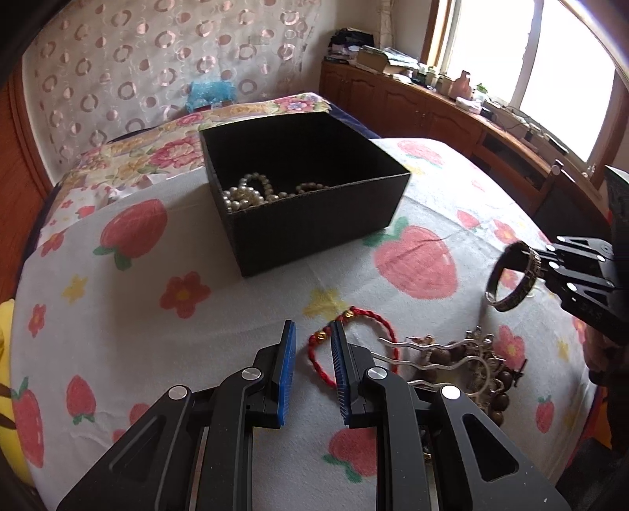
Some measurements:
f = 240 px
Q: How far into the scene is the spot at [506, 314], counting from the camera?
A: About 0.158 m.
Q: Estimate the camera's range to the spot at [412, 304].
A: Roughly 0.157 m.
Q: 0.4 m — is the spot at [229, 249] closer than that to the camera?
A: Yes
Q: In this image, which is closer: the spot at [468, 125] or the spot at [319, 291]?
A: Looks like the spot at [319, 291].
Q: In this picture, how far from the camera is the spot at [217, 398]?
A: About 0.063 m from the camera.
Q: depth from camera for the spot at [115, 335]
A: 0.117 m or so.
